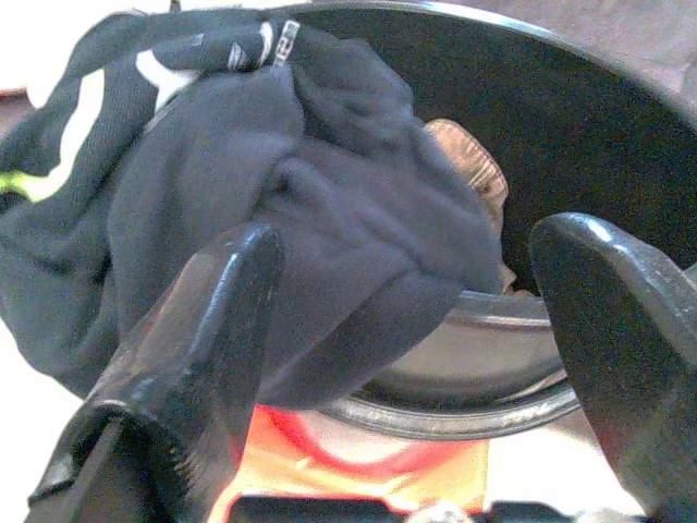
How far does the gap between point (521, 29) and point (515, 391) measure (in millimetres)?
279

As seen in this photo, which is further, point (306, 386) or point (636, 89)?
point (636, 89)

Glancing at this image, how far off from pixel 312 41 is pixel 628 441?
0.22 metres

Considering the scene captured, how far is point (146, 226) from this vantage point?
131 millimetres

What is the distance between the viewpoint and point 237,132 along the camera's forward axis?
0.15 meters

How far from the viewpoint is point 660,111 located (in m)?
0.28

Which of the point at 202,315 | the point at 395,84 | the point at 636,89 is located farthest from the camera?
the point at 636,89

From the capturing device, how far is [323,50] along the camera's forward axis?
0.750 ft

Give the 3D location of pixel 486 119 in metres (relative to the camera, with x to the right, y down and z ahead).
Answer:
(0.119, -0.119, 0.384)

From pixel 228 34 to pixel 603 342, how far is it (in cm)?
17.7

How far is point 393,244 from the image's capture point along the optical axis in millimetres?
162

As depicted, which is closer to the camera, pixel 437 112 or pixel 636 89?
pixel 636 89

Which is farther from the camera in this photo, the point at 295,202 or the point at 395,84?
the point at 395,84

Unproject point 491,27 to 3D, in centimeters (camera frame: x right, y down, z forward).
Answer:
(11.3, -18.2, 35.0)

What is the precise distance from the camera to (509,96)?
365 mm

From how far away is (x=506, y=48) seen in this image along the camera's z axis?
35.2 centimetres

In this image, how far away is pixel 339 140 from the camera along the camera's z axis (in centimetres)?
22.0

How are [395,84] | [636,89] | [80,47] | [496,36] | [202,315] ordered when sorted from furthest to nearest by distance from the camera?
[496,36] → [636,89] → [395,84] → [80,47] → [202,315]

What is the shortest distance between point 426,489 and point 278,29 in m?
0.39

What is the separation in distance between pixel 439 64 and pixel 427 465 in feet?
1.16

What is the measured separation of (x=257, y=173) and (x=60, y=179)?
65 mm

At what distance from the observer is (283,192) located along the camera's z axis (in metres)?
0.14

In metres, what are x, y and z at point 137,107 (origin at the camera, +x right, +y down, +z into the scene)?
(-0.070, -0.050, 0.147)
